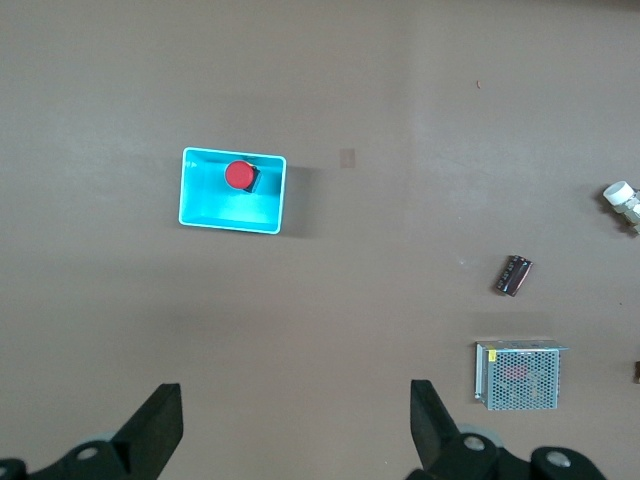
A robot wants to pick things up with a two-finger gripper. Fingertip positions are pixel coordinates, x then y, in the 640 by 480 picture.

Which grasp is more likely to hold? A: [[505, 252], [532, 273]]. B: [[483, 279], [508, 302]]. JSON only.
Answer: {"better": "A", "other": "slips"}

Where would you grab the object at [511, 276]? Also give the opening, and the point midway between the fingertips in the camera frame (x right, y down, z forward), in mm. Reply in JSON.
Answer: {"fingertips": [[497, 298], [527, 251]], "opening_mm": 89, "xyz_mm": [302, 49, 616]}

